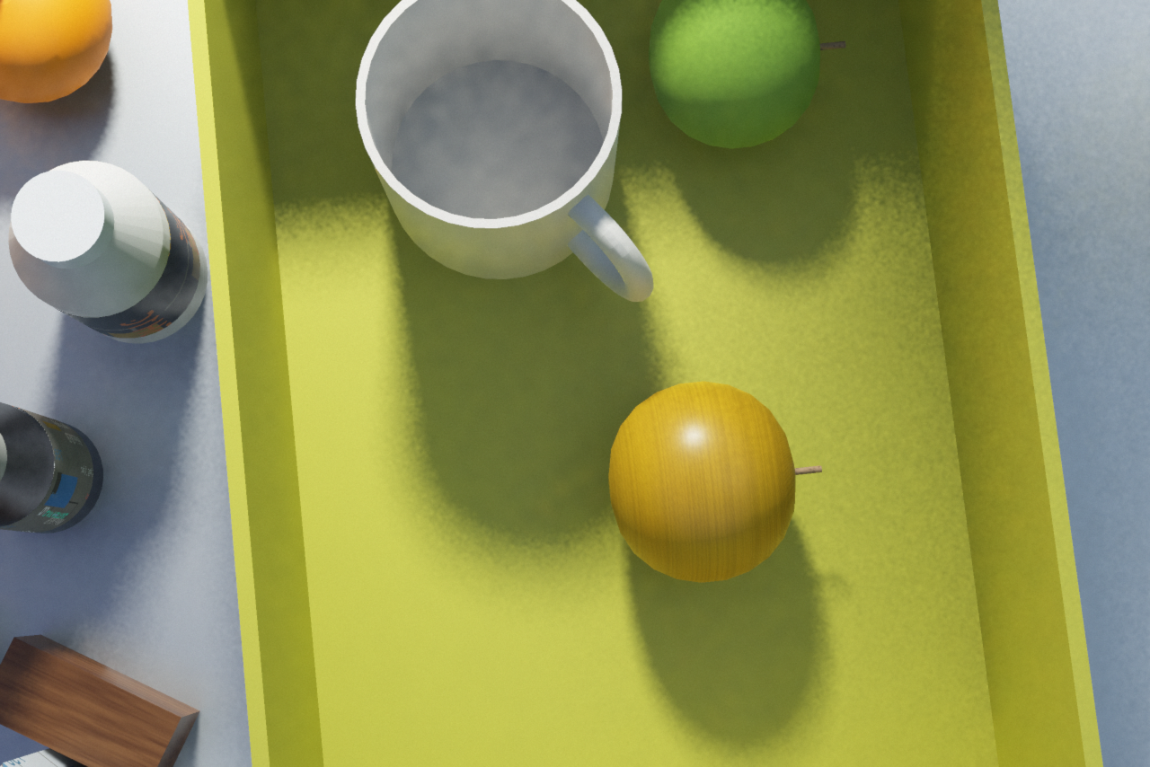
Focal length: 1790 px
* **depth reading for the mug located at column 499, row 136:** 68.6 cm
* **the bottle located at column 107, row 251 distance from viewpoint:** 59.1 cm
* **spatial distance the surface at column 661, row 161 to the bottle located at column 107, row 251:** 21.7 cm
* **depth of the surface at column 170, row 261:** 62.4 cm
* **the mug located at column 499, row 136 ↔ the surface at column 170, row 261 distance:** 13.9 cm
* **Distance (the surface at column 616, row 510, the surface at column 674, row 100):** 14.9 cm
